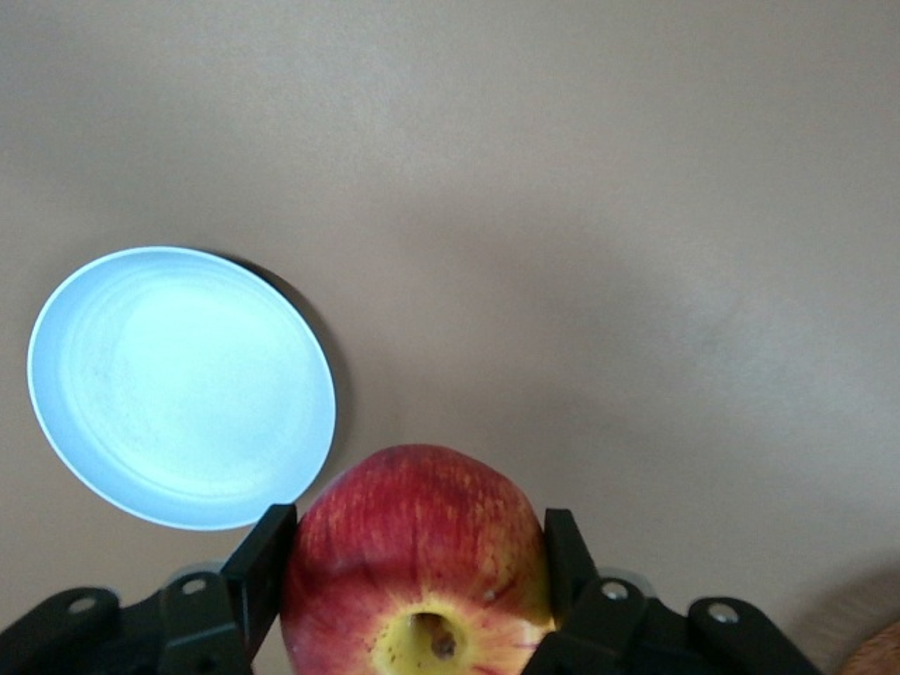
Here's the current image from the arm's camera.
In the real world, how wide is the blue plate, in cm? Digits only.
20.0
hey which is further back, the blue plate or the apple
blue plate
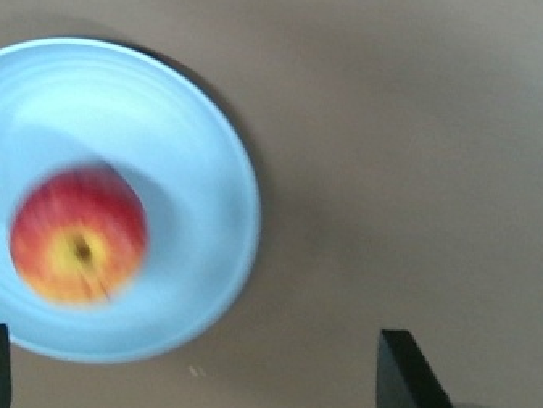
In the real world, how wide is the apple, in cm? Digits only.
7.0
hey which is further back, the apple or the blue plate
blue plate
